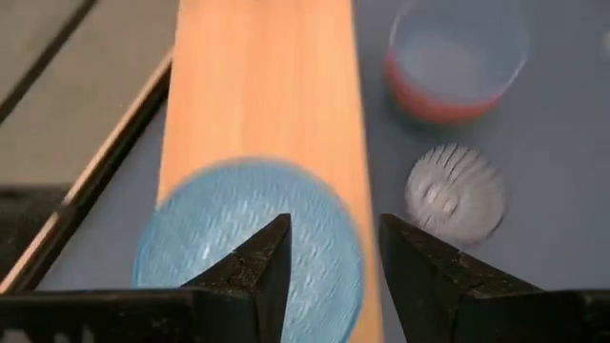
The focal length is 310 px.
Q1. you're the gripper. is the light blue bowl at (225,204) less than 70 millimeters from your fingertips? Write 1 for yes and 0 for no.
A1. 0

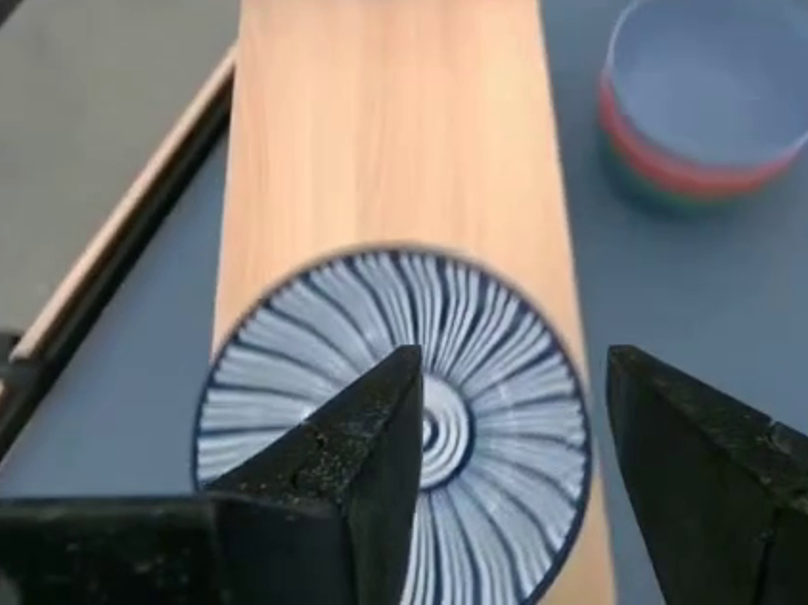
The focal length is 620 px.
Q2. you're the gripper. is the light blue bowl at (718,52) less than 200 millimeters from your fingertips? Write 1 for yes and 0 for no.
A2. 0

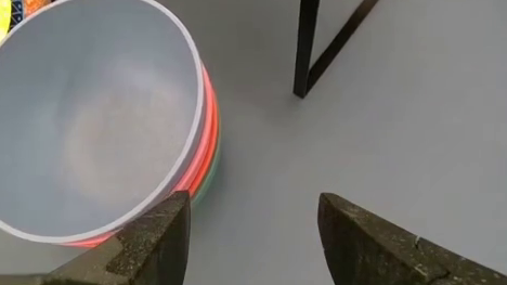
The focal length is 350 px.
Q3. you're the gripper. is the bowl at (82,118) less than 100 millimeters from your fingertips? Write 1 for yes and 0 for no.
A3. 0

